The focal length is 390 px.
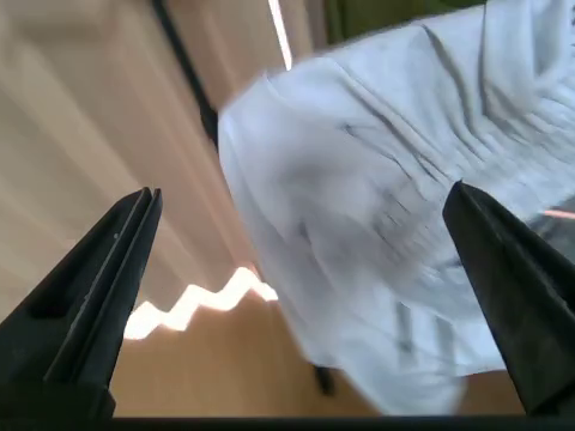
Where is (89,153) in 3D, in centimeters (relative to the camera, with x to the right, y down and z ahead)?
(-40.2, -12.5, 76.8)

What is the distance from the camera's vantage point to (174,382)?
1155mm

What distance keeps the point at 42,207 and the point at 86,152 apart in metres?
0.17

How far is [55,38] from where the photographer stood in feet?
1.92

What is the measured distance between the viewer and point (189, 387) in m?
1.14

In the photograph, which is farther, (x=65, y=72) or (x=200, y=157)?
(x=200, y=157)

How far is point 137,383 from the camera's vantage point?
1.18 m

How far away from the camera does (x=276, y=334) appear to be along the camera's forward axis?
115.8 cm

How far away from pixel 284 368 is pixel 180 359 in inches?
13.15

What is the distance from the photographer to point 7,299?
1.00 meters

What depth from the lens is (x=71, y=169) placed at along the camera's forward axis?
2.557ft

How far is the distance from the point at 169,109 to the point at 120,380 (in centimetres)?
88.8

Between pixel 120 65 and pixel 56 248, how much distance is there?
49.4cm

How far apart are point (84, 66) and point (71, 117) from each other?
9.9 cm

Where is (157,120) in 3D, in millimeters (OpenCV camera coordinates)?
(-273, -199, 802)

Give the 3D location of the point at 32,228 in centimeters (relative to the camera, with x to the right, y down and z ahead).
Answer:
(-56.9, 2.8, 84.1)

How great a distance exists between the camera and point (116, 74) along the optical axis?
69.4 centimetres

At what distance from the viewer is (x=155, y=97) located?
2.500ft

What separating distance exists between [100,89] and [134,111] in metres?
0.08
